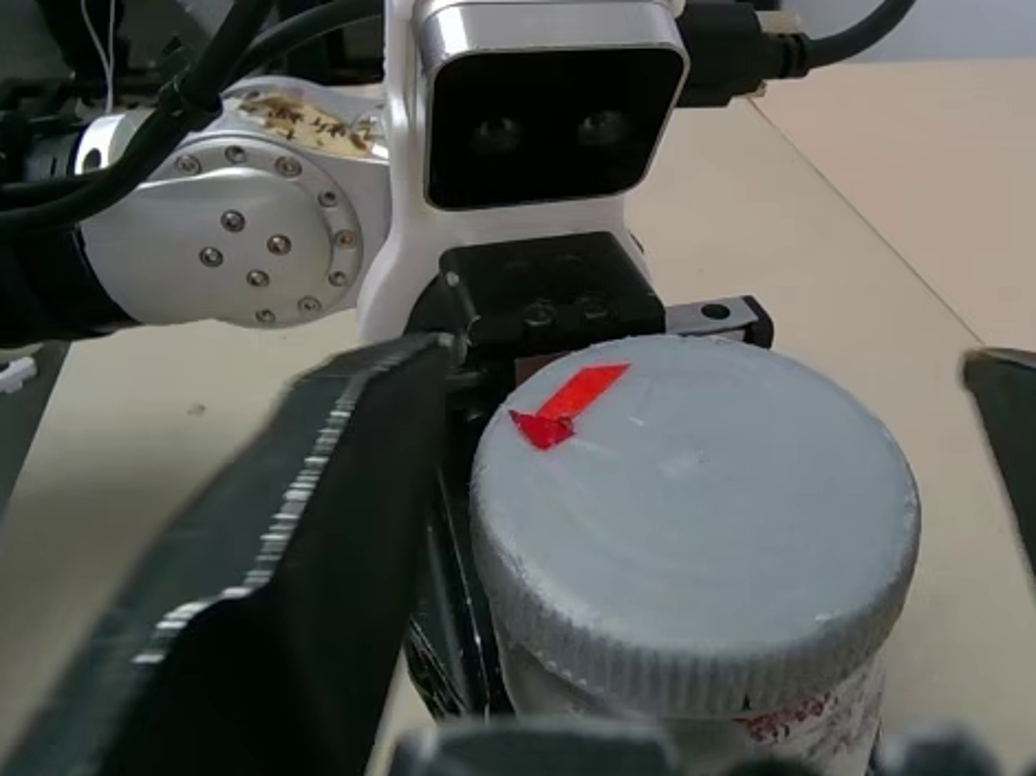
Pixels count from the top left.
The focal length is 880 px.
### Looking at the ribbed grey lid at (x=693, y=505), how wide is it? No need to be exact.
4 cm.

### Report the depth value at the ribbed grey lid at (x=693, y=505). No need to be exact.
9 cm.

